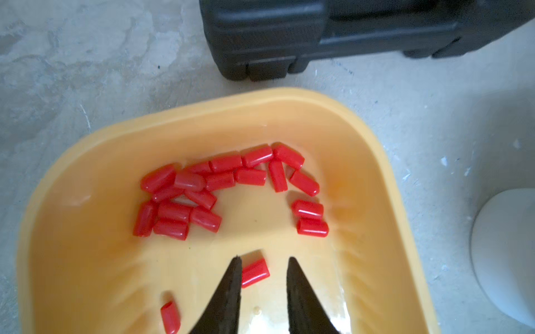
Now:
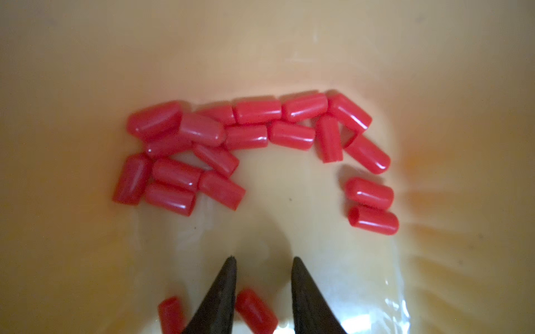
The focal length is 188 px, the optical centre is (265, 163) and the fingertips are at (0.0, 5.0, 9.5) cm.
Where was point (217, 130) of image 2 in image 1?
[199, 180]
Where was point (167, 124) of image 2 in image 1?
[166, 180]
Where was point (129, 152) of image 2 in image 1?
[142, 201]
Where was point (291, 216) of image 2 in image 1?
[257, 232]
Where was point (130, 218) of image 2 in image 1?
[144, 246]
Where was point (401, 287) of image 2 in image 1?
[338, 273]
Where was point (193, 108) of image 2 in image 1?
[183, 166]
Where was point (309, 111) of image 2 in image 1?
[262, 159]
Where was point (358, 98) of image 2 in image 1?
[294, 146]
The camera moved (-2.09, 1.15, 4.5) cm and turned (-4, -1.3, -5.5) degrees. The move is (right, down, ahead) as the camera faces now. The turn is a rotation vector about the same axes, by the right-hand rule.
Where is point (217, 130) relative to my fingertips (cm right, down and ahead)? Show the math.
In image 1: (199, 180)
Lens distortion: small, but non-square pixels can throw off triangulation
Depth by eye ≈ 8.1 cm
Right of the camera = (x - centre x) · depth / focal length = (217 - 265) · 8.1 / 188 = -2.1 cm
Down from the camera = (y - centre y) · depth / focal length = (130 - 163) · 8.1 / 188 = -1.4 cm
From the fingertips = (right, down, depth) - fingertips = (-2.1, -1.4, 8.1) - (0.0, 5.0, 9.5) = (-2.1, -6.4, -1.4) cm
Would closing now pinch that exact spot? no
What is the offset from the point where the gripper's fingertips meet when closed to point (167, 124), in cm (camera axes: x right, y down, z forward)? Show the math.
In image 1: (166, 180)
Lens distortion: small, but non-square pixels can throw off triangulation
Depth by eye ≈ 8.3 cm
Right of the camera = (x - centre x) · depth / focal length = (167 - 265) · 8.3 / 188 = -4.3 cm
Down from the camera = (y - centre y) · depth / focal length = (124 - 163) · 8.3 / 188 = -1.7 cm
From the fingertips = (right, down, depth) - fingertips = (-4.3, -1.7, 8.3) - (0.0, 5.0, 9.5) = (-4.3, -6.7, -1.2) cm
Would closing now pinch that exact spot? no
